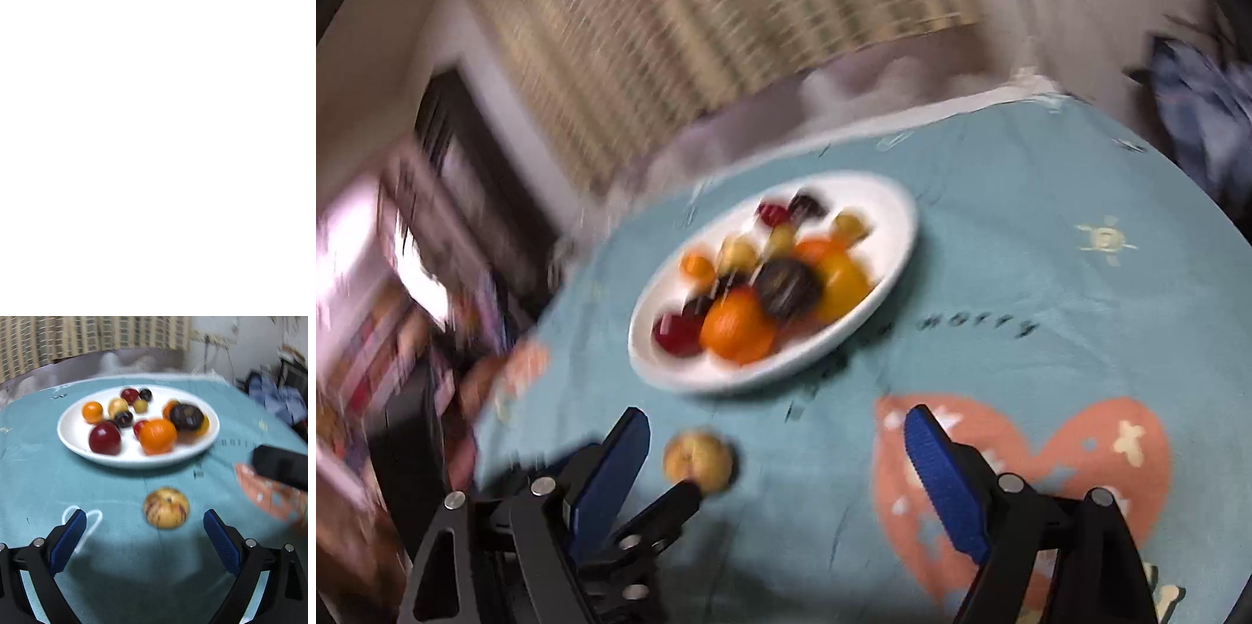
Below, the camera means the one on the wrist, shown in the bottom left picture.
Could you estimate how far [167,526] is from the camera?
12.3 cm

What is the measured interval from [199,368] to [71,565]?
3.958ft

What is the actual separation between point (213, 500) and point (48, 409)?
1.285 feet

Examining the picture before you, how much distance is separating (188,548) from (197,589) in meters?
0.039

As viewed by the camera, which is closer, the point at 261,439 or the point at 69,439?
the point at 69,439

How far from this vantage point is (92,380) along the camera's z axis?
0.435m

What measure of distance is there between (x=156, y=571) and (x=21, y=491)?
18.3cm

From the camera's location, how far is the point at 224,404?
1.091ft

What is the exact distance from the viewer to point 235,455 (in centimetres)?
21.1

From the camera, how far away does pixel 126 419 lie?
0.221 metres

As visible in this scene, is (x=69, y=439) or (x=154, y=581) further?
(x=69, y=439)

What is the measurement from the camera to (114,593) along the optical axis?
9.1 cm

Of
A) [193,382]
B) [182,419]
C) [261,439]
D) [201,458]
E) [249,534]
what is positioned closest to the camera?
[249,534]

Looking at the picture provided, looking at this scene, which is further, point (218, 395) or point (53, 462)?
point (218, 395)

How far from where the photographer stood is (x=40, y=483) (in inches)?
6.16

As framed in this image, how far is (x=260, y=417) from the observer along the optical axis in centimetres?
30.2

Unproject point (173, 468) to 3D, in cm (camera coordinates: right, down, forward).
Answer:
(2.3, -0.2, 18.7)

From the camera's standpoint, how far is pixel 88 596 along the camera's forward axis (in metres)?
0.086

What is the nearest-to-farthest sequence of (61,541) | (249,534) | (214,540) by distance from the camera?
(61,541)
(214,540)
(249,534)

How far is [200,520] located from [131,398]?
25.0cm

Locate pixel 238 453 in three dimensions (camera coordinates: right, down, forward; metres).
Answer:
(0.129, -0.024, 0.214)

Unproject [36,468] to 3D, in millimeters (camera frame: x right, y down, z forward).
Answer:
(-164, -1, 172)

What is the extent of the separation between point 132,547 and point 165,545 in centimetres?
2.9
